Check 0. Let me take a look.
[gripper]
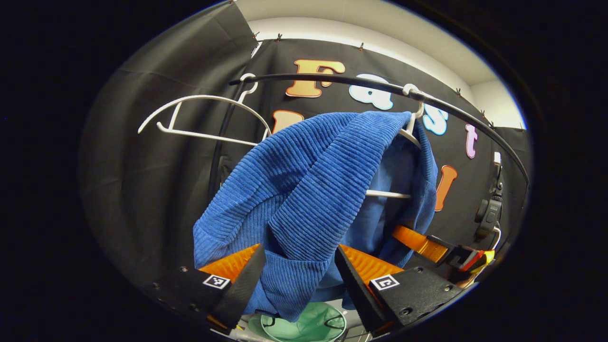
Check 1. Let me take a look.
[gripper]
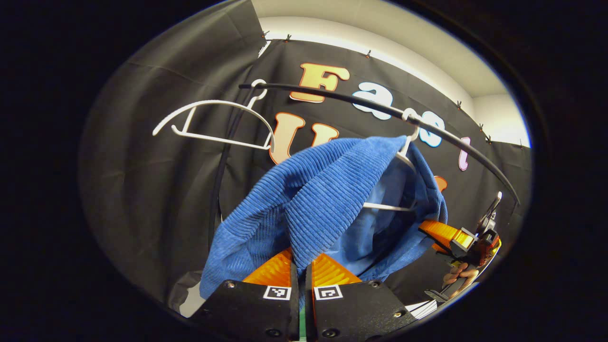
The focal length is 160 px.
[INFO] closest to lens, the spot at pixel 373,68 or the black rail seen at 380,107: black rail seen at 380,107
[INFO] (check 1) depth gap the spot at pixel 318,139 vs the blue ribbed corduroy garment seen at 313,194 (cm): 56.3
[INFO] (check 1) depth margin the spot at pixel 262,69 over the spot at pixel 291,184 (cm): 53.9
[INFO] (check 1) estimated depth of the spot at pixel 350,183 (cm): 12.3
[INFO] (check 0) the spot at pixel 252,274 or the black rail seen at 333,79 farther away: black rail seen at 333,79
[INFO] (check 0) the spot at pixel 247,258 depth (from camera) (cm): 9.8
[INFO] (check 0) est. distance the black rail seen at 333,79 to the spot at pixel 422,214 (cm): 29.1
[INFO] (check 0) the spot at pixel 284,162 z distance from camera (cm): 11.7
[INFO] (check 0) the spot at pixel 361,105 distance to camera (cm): 60.5
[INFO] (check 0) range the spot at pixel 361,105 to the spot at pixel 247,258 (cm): 73.9
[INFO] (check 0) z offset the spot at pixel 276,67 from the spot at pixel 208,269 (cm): 57.6
